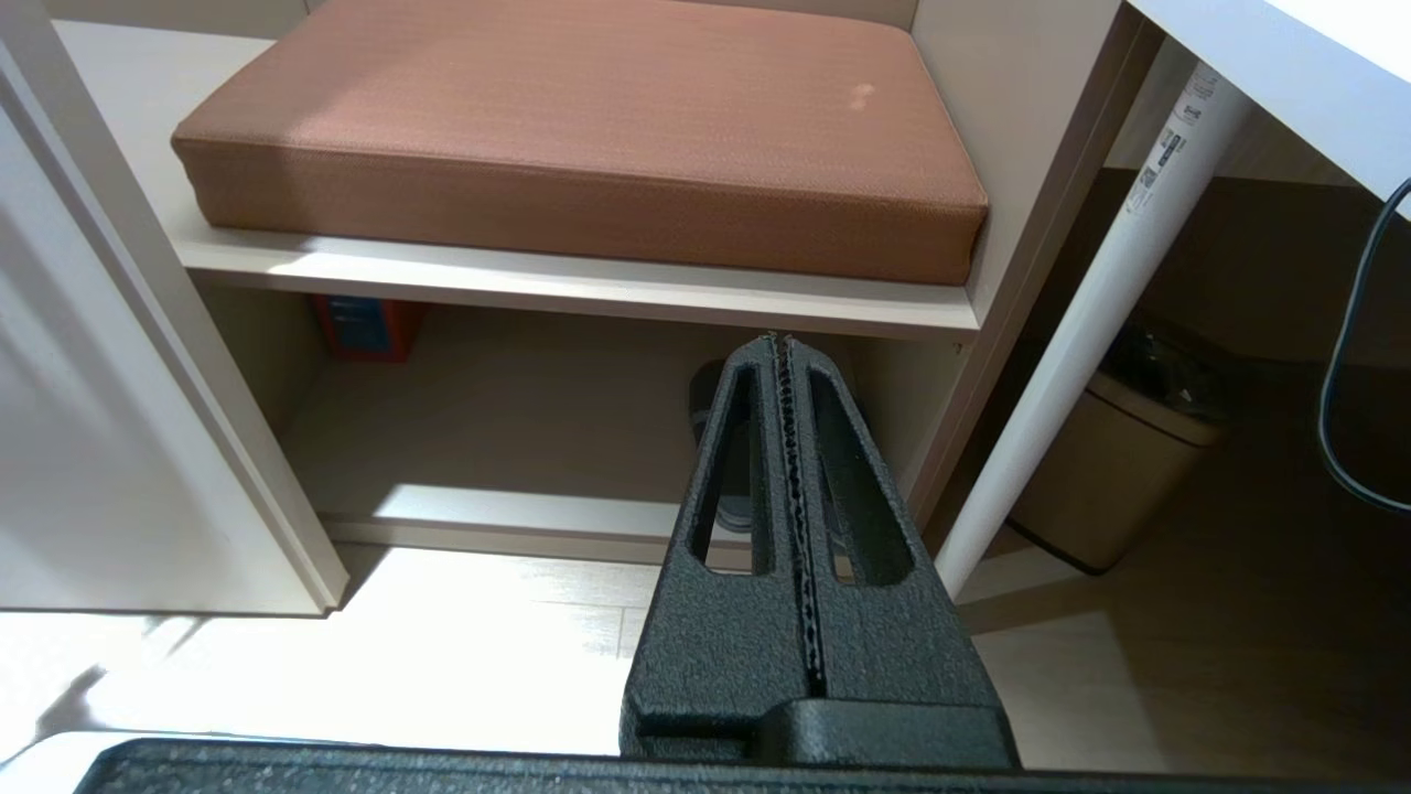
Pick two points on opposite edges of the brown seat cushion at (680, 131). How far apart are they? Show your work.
Actual size ≈ 65.0 cm
Endpoints: (213, 94), (966, 155)
Apparent size = √((966 − 213)² + (155 − 94)²) = 755 px
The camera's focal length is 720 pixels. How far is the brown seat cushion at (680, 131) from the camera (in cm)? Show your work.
Depth = focal length × actual size / apparent size = 720 × 65.0 / 755 = 62.0 cm
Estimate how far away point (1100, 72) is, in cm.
45.2
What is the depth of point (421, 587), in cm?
84.9
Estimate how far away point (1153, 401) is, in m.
0.743
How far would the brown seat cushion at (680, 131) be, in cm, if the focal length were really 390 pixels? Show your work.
Depth = focal length × actual size / apparent size = 390 × 65.0 / 755 = 33.6 cm
